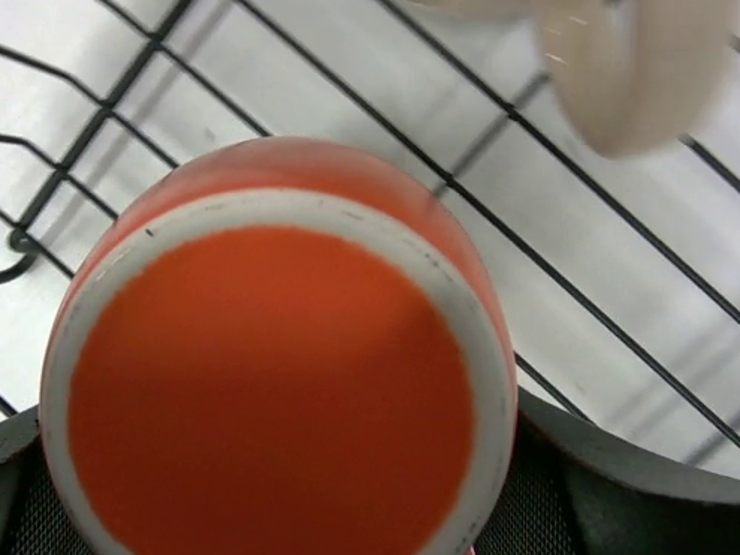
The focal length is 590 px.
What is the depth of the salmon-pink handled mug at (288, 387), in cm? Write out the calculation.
Physical size ~ 6.5 cm
Opposite edges: (42, 387), (515, 387)
Size in the image = 515 - 42 = 473 px
Depth = focal length * physical size / size in the image = 590 * 6.5 / 473 = 8.1 cm
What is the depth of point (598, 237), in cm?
18.8
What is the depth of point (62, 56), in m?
0.21
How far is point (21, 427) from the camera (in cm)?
9.7
